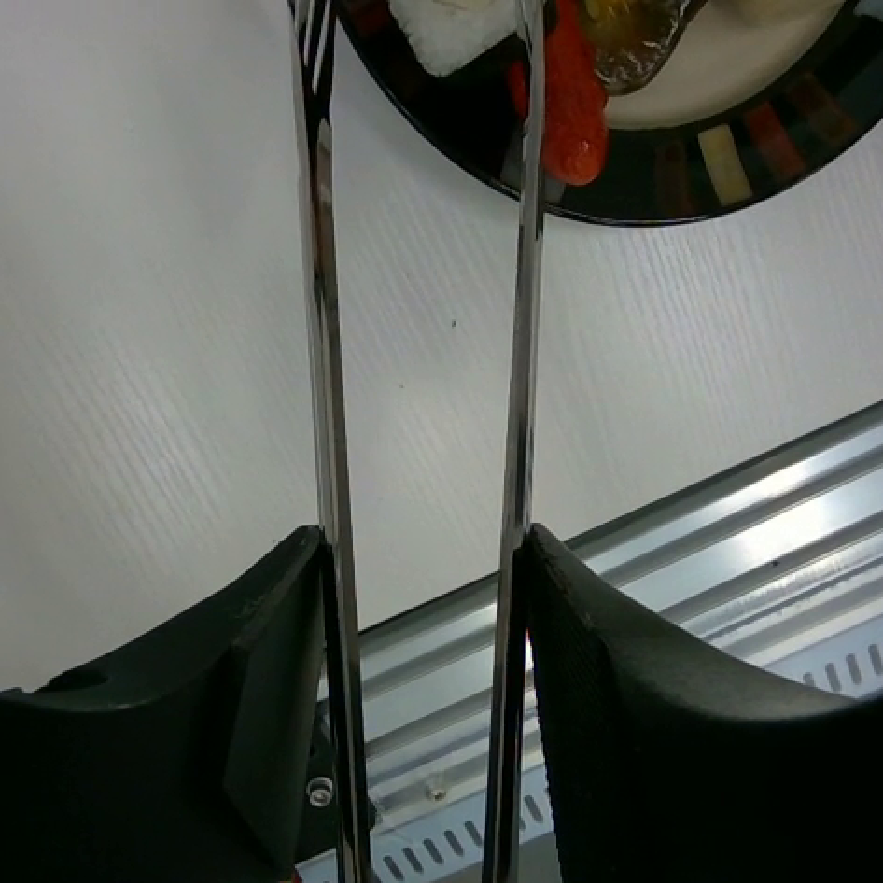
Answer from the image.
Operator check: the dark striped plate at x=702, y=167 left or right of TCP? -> Right.
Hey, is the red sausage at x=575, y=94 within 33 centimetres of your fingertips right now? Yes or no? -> Yes.
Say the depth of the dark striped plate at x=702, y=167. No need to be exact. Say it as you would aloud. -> Twenty-five centimetres.
